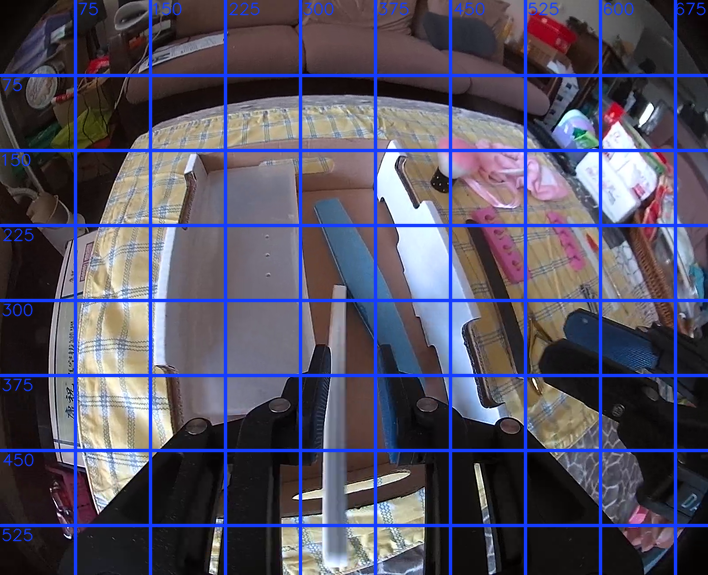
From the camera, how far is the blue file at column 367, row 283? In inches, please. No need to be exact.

8 inches

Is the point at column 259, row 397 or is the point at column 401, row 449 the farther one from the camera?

The point at column 259, row 397

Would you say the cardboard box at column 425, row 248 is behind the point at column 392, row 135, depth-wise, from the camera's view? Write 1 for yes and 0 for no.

0

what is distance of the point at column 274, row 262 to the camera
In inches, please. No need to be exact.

7 inches

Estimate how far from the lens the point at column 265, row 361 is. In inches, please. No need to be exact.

6 inches

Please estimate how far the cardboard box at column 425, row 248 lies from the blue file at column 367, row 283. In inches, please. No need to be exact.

2 inches

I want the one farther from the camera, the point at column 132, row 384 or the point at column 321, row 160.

The point at column 321, row 160

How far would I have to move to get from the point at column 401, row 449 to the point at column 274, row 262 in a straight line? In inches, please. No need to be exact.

5 inches

